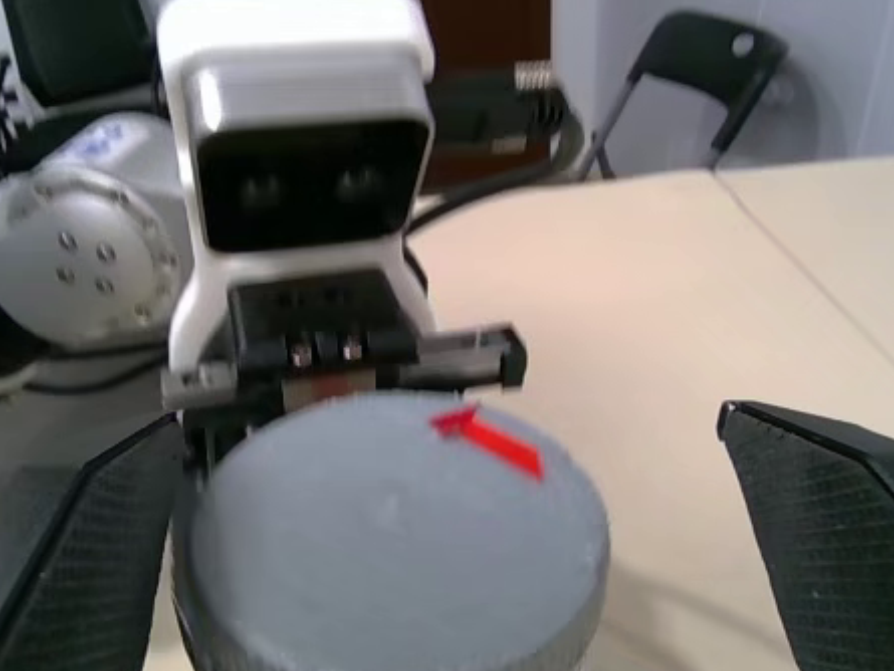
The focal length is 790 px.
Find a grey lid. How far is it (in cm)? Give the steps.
Location: (392, 589)
Edge pixels: (189, 568), (607, 568)
Size in the image = 607 - 189 = 418 px
Actual size ~ 4.6 cm
Depth = focal length * actual size / size in the image = 790 * 4.6 / 418 = 8.7 cm
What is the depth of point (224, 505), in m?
0.094
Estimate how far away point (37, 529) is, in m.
0.067
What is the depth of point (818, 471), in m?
0.082
